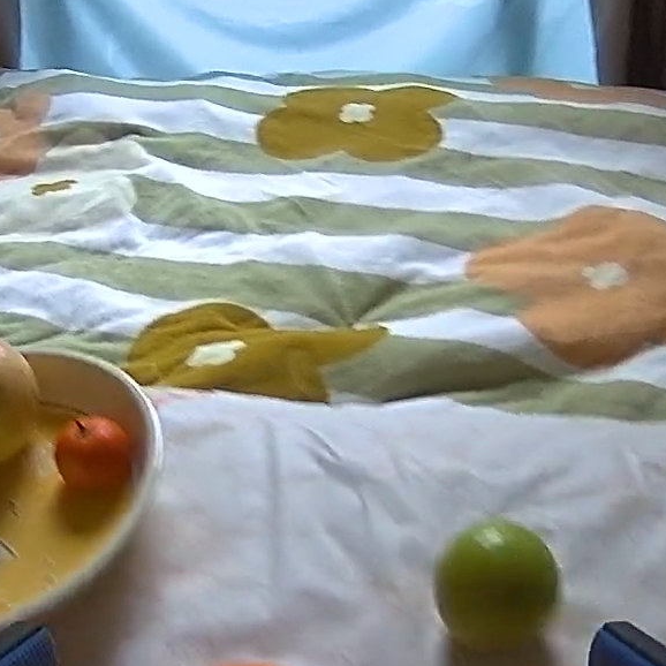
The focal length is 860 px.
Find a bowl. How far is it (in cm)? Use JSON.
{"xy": [72, 383], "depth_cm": 46.3}
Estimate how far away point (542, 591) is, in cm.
32.6
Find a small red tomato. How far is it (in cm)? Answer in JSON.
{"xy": [90, 451], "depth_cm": 41.1}
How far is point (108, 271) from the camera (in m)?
0.960
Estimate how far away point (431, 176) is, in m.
1.040
